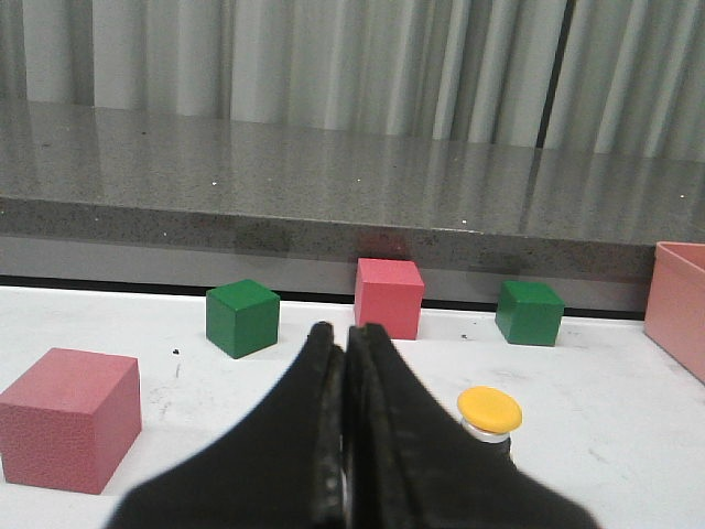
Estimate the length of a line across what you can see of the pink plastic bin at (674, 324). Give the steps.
Actual span ≈ 12.1 cm
Edges: (674, 243), (674, 357)
Span in the image = 357 - 243 = 114 px
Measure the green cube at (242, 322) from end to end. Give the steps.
Actual span ≈ 6.8 cm
Edges: (242, 281), (242, 355)
Span in the image = 355 - 281 = 74 px
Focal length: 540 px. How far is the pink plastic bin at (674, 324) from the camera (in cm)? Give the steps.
Depth = focal length × actual span / span in the image = 540 × 12.1 / 114 = 57.3 cm
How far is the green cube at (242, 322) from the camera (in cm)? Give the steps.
Depth = focal length × actual span / span in the image = 540 × 6.8 / 74 = 49.6 cm
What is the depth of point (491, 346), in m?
0.54
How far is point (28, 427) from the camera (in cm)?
31.2
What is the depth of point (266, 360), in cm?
47.7
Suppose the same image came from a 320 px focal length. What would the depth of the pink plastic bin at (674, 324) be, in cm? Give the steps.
Depth = focal length × actual span / span in the image = 320 × 12.1 / 114 = 34.0 cm
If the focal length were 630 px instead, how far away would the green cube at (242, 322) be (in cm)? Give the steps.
Depth = focal length × actual span / span in the image = 630 × 6.8 / 74 = 57.9 cm
